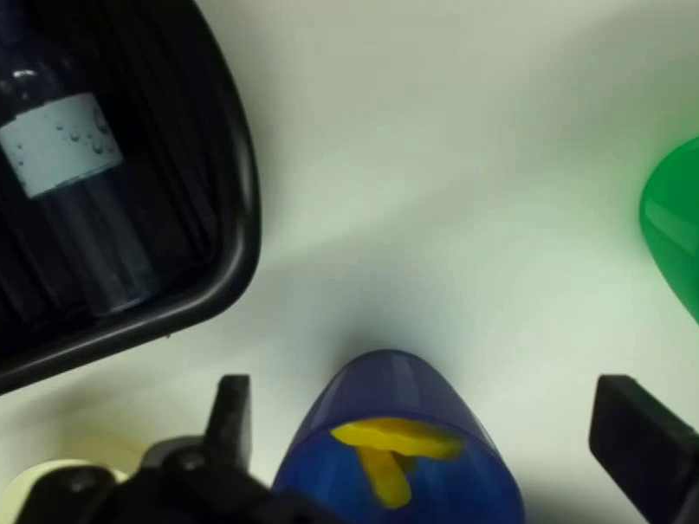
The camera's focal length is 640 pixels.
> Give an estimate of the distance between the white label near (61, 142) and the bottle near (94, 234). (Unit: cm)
About 3.4 cm apart.
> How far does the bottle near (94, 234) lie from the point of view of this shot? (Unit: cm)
It's roughly 23.0 cm from the lens.
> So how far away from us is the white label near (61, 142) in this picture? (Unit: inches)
It's roughly 8.3 in from the lens.
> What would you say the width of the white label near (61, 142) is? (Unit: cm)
Close to 3.6 cm.
